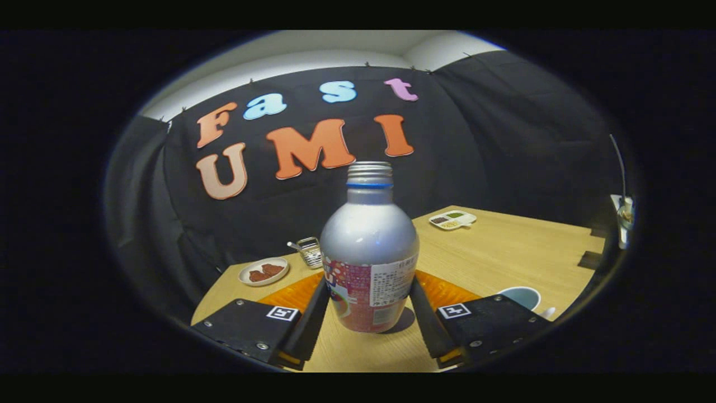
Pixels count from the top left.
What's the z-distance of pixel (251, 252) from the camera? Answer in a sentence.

Pixel (251, 252) lies at roughly 66.6 centimeters from the camera.

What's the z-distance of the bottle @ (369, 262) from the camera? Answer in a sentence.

The bottle @ (369, 262) lies at roughly 9.5 centimeters from the camera.

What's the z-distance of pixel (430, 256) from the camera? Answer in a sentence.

Pixel (430, 256) lies at roughly 39.0 centimeters from the camera.

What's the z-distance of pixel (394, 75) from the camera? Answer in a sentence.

Pixel (394, 75) lies at roughly 63.4 centimeters from the camera.

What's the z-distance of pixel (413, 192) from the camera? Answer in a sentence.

Pixel (413, 192) lies at roughly 74.6 centimeters from the camera.

